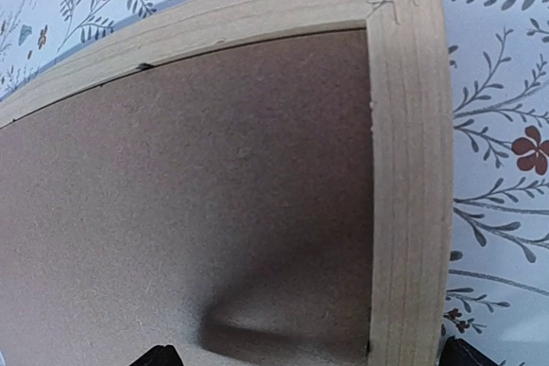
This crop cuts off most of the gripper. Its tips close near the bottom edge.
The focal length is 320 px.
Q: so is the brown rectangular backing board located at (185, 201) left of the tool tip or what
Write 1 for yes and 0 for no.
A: 1
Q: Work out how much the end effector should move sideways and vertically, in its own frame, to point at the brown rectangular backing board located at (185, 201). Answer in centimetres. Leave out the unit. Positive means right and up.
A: [-4.0, 4.4]
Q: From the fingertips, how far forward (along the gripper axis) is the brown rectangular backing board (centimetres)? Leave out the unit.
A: 2.8
